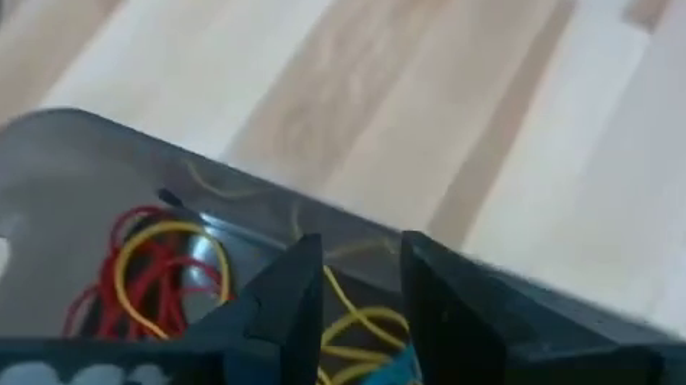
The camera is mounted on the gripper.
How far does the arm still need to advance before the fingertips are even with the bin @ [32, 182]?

0.094 meters

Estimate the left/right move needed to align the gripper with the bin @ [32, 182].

0.139 meters to the left

